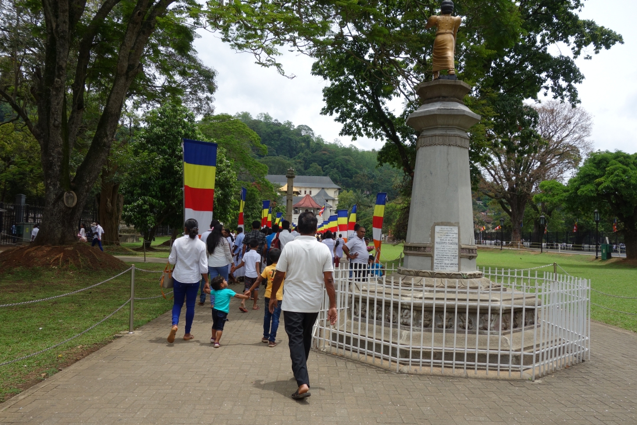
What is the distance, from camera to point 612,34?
21359 millimetres

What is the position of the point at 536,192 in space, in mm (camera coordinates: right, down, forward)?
(19411, -1762, 41656)

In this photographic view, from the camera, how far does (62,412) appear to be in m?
4.15

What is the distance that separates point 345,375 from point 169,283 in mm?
3168

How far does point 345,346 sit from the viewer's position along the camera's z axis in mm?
6453

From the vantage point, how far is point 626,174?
88.0ft

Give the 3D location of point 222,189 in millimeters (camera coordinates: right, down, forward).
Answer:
(-6483, -1528, 31484)

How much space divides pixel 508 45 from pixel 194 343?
1317 centimetres

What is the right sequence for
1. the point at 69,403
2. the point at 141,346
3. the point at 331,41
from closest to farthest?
1. the point at 69,403
2. the point at 141,346
3. the point at 331,41

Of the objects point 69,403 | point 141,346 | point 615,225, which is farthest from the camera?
point 615,225

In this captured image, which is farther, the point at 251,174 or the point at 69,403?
the point at 251,174

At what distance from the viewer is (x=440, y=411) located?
4484mm

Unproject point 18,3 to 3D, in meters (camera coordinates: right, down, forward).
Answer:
(-9.03, -6.28, 14.11)

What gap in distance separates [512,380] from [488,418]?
1387mm

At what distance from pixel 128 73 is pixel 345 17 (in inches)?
273

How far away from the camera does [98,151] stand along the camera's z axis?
14.4 metres

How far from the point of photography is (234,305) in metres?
10.9

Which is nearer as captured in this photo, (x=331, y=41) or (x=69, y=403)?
(x=69, y=403)

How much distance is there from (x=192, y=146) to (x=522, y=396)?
6.49 meters

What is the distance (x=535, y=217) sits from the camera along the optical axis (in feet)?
171

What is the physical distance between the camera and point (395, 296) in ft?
22.1

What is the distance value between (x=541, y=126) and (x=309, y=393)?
4178 cm

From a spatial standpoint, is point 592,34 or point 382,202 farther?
point 592,34
